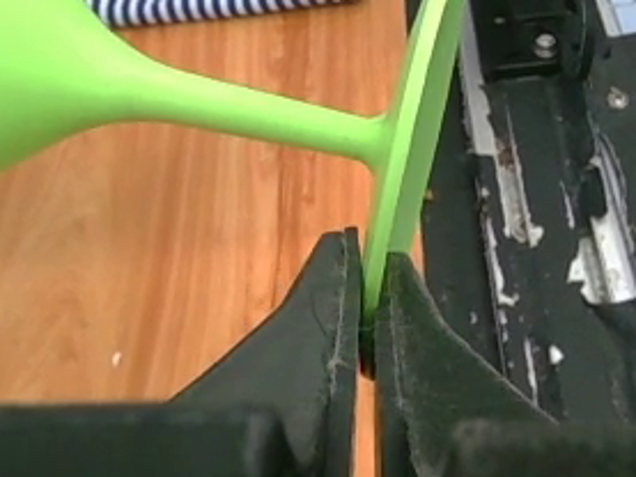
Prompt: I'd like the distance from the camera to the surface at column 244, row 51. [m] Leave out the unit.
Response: 0.524

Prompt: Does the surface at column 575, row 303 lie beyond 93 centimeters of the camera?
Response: nope

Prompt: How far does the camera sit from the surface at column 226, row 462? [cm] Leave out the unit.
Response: 3.6

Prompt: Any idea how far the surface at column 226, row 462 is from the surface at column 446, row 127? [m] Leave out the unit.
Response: 0.446

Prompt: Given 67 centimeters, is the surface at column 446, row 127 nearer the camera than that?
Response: yep

